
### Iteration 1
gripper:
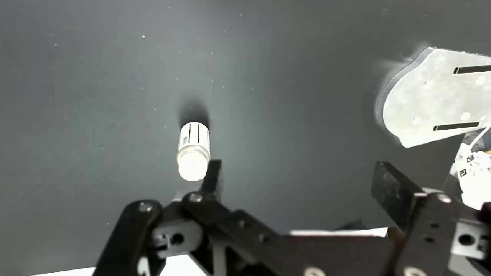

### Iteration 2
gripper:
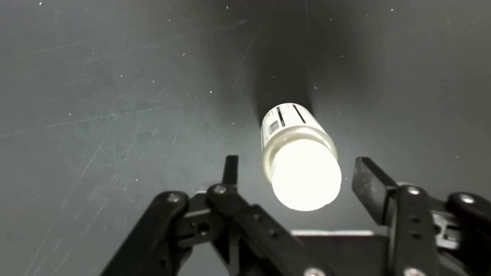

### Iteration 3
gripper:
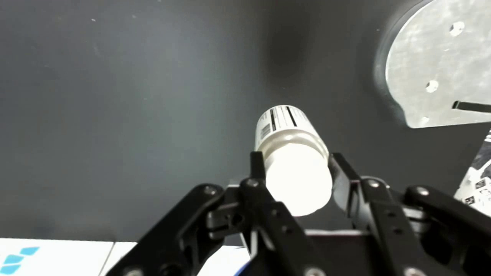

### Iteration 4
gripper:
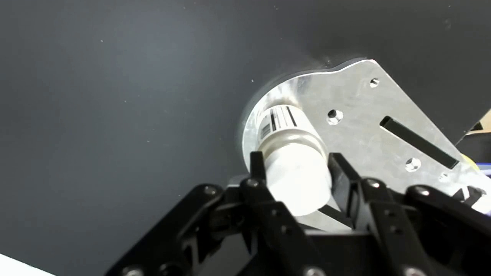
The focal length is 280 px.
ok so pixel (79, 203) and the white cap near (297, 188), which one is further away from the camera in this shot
It's pixel (79, 203).
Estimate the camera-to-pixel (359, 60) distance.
The camera is 26.5 cm from pixel (359, 60).
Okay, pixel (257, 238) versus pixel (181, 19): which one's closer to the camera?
I'd say pixel (257, 238).
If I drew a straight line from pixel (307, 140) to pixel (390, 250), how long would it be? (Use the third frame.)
They're about 10.6 cm apart.
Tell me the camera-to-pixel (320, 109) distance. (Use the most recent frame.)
It's about 26.9 cm away.
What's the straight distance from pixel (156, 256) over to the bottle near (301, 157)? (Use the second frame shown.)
About 10.4 cm apart.
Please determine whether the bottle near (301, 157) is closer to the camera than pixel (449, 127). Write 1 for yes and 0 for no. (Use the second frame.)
1
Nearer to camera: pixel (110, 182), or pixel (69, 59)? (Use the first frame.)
Going with pixel (69, 59).
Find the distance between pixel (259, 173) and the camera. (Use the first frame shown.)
Close to 56.4 cm.
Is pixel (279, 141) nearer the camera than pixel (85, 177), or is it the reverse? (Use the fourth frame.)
Pixel (279, 141), by the look of it.
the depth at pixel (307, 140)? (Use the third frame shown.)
That's 17.9 cm.
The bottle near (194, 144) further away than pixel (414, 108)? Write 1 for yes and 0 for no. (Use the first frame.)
0
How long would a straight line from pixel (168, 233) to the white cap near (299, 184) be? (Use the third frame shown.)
~9.2 cm
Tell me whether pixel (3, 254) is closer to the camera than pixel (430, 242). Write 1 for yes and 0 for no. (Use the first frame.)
0
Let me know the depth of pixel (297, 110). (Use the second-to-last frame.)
Roughly 24.6 cm.
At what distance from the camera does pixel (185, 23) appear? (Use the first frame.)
40.6 cm from the camera.
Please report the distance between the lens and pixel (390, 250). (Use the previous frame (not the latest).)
7.8 cm from the camera.
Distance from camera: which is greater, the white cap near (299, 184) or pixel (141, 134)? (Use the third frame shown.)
Farther: pixel (141, 134)
